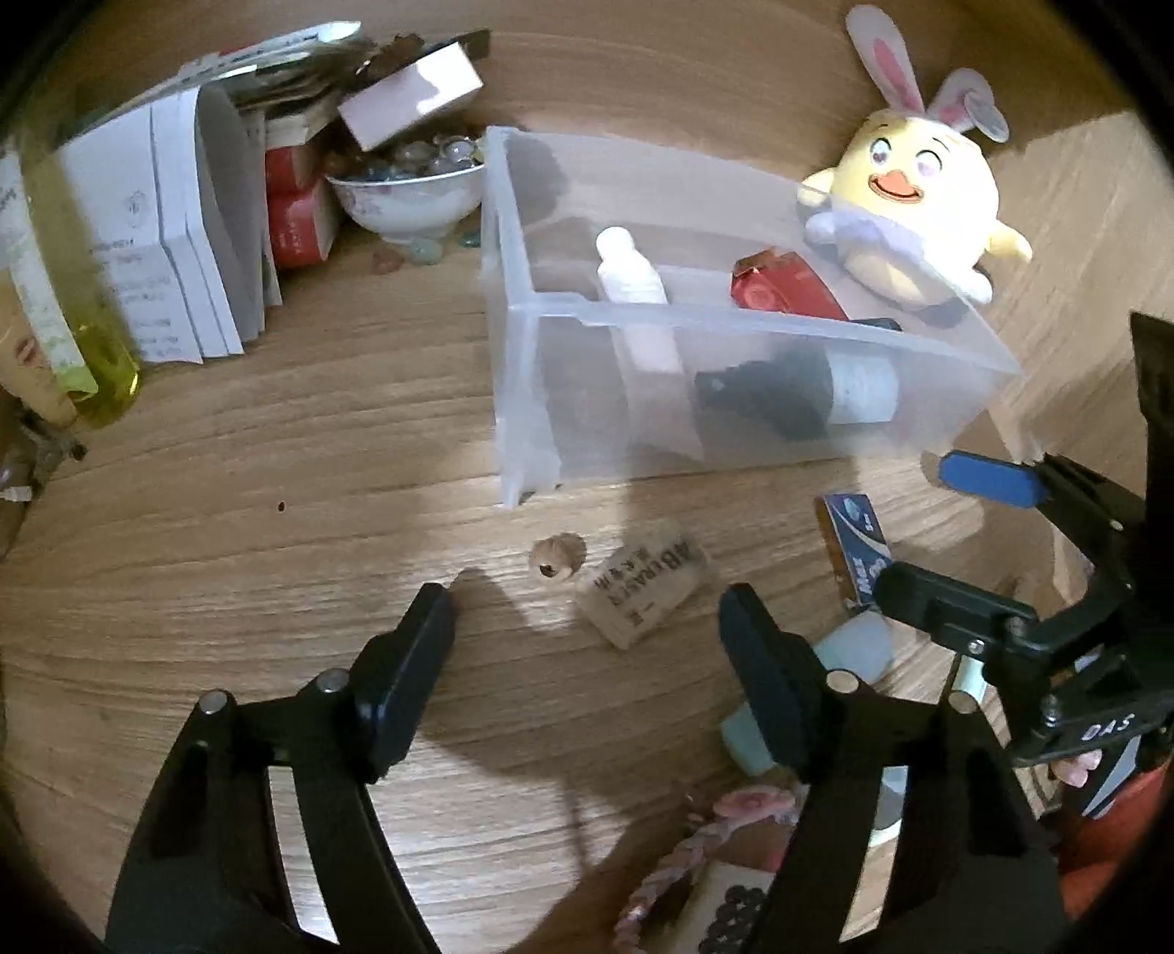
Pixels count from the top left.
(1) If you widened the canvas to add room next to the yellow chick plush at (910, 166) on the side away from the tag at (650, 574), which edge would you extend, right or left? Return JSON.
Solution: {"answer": "right"}
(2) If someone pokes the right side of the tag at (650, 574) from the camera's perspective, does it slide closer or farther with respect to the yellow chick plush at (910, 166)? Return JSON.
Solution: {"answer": "farther"}
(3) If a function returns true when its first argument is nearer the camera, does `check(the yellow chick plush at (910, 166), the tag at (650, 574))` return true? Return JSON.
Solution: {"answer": "no"}
